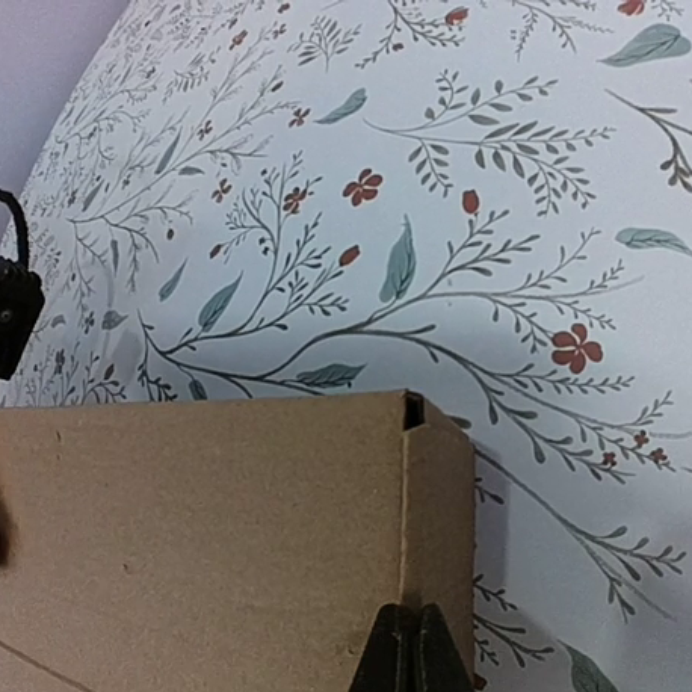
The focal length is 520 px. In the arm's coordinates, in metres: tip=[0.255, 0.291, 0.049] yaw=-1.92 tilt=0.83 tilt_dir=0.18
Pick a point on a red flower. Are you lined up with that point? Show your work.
Red flower: pixel (574, 351)
Spot straight below the gripper: (409, 624)
Error right in the picture ≈ 0.028 m
Error up in the picture ≈ 0.064 m
Picture right, in the arm's axes = (cos(yaw), sin(yaw)) = (cos(-1.92), sin(-1.92)) = (-0.342, -0.940)
Picture up, in the arm's axes = (-sin(yaw), cos(yaw)) = (0.940, -0.342)
Move = error right · picture right + error up · picture up = 0.028 · (-0.342, -0.940) + 0.064 · (0.940, -0.342) = (0.051, -0.048) m
Goal = tip + move = (0.255, 0.291) + (0.051, -0.048) = (0.306, 0.243) m
Length of the move = √(0.051² + (-0.048)²) = 0.070 m
Lined up (within 0.02 m)? 0.070 ≥ 0.02, so no
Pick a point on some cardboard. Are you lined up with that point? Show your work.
Cardboard: pixel (206, 555)
Spot straight below the gripper: (409, 624)
Error right in the picture ≈ -0.049 m
Error up in the picture ≈ 0.012 m
Picture right, in the arm's axes = (cos(yaw), sin(yaw)) = (cos(-1.92), sin(-1.92)) = (-0.342, -0.940)
Picture up, in the arm's axes = (-sin(yaw), cos(yaw)) = (0.940, -0.342)
Move = error right · picture right + error up · picture up = -0.049 · (-0.342, -0.940) + 0.012 · (0.940, -0.342) = (0.028, 0.042) m
Goal = tip + move = (0.255, 0.291) + (0.028, 0.042) = (0.283, 0.333) m
Length of the move = √(0.028² + 0.042²) = 0.050 m
Lined up (within 0.02 m)? 0.050 ≥ 0.02, so no
